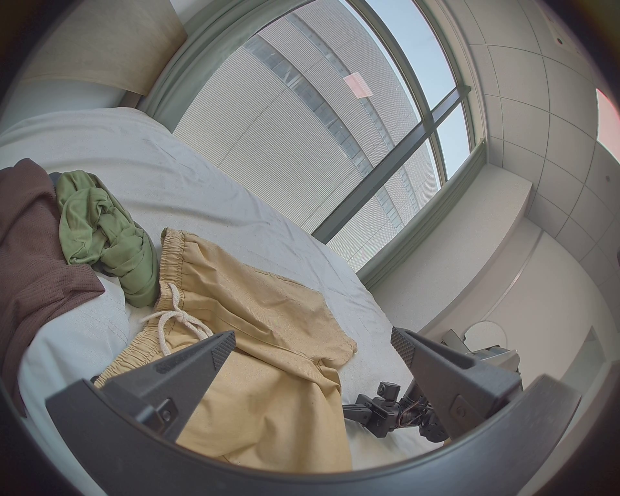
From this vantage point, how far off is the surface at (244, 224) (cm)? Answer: 54.2
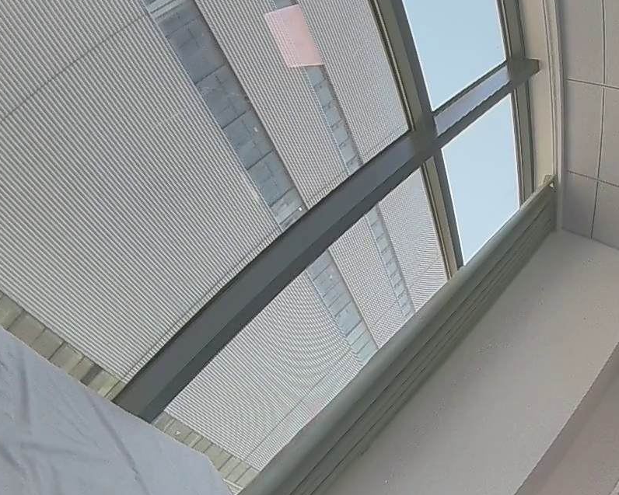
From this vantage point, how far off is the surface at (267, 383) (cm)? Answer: 162.7
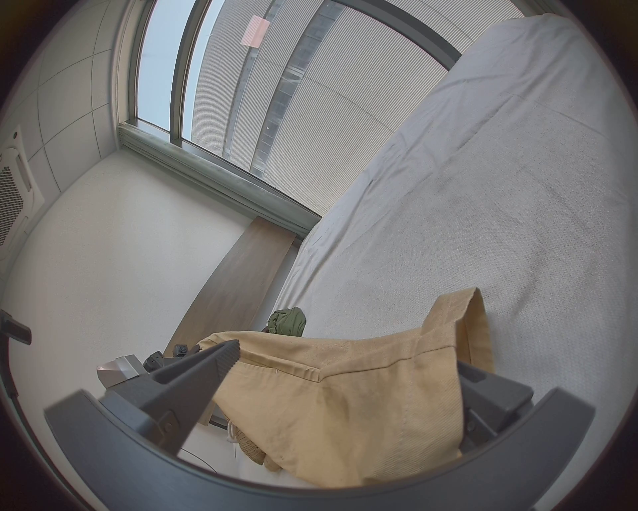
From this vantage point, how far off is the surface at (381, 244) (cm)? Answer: 33.9
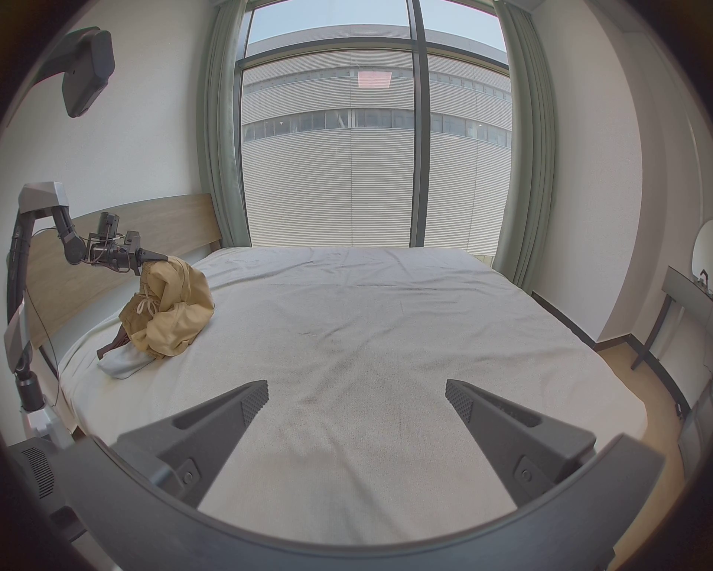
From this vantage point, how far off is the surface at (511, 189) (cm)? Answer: 109.1
